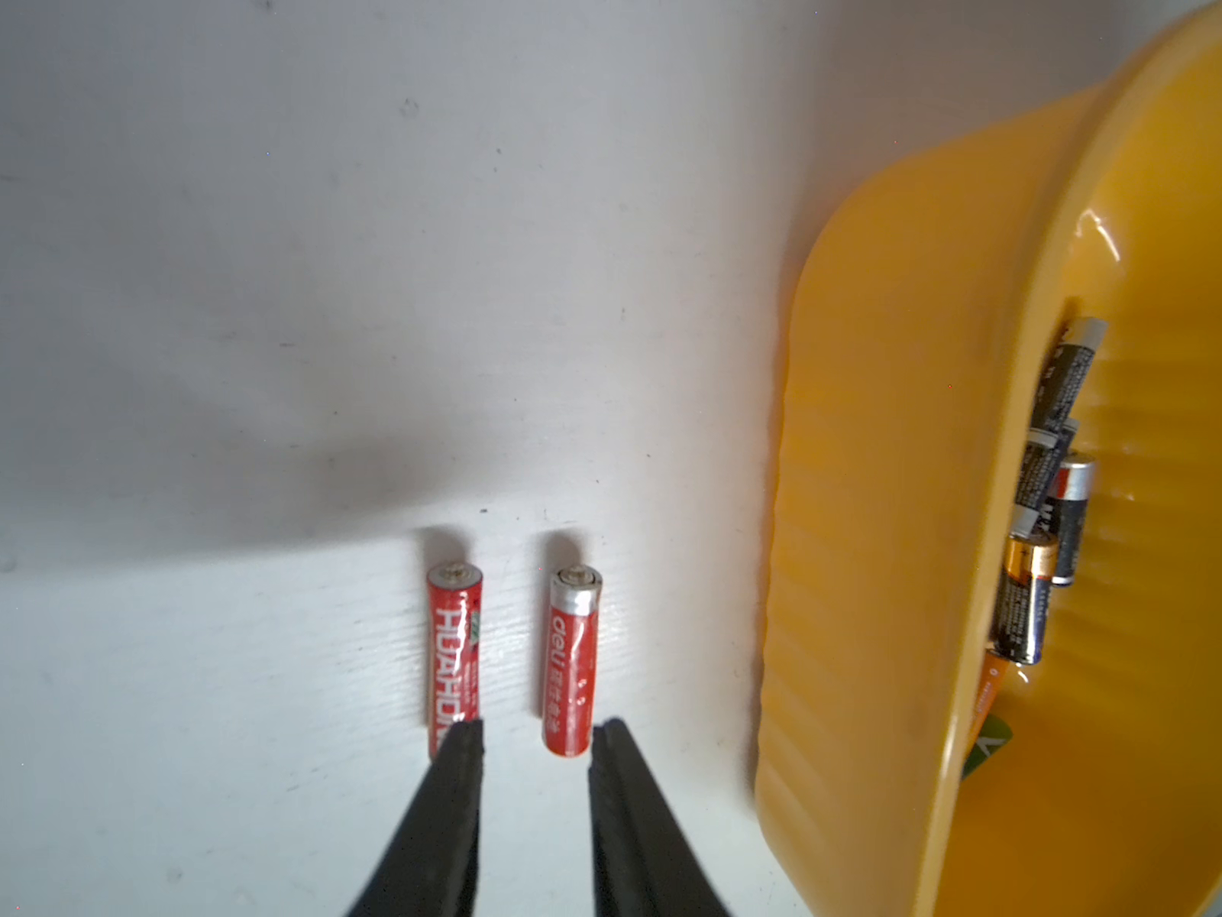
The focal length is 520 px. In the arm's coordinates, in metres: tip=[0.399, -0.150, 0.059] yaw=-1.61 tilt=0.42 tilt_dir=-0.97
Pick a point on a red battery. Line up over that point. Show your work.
Red battery: at (576, 584)
Going straight down, the gripper lands at: (486, 620)
Offset right in the image ~ 0.021 m
Offset up in the image ~ 0.011 m
Image right, in the arm's axes = (cos(yaw), sin(yaw)) = (cos(-1.61), sin(-1.61)) = (-0.039, -0.999)
Image up, in the arm's axes = (-sin(yaw), cos(yaw)) = (0.999, -0.039)
Move = offset right * image right + offset up * image up = 0.021 * (-0.039, -0.999) + 0.011 * (0.999, -0.039) = (0.010, -0.021) m
New position = tip + move = (0.399, -0.150) + (0.010, -0.021) = (0.409, -0.171) m
Length of the move = sqrt(0.010**2 + (-0.021)**2) = 0.023 m
Lined up to begin with (within 0.02 m)? 0.023 >= 0.02, so no
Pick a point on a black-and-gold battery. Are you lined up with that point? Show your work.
Black-and-gold battery: at (1029, 565)
Going straight down, the gripper lands at: (486, 620)
Offset right in the image ~ 0.199 m
Offset up in the image ~ -0.009 m, ignoring height (the point only appears above the landing spot because of the viewpoint)
Image right, in the arm's axes = (cos(yaw), sin(yaw)) = (cos(-1.61), sin(-1.61)) = (-0.039, -0.999)
Image up, in the arm's axes = (-sin(yaw), cos(yaw)) = (0.999, -0.039)
Move = offset right * image right + offset up * image up = 0.199 * (-0.039, -0.999) + (-0.009) * (0.999, -0.039) = (-0.017, -0.198) m
New position = tip + move = (0.399, -0.150) + (-0.017, -0.198) = (0.382, -0.348) m
Length of the move = sqrt((-0.017)**2 + (-0.198)**2) = 0.199 m
Lined up (within 0.02 m)? 0.199 >= 0.02, so no
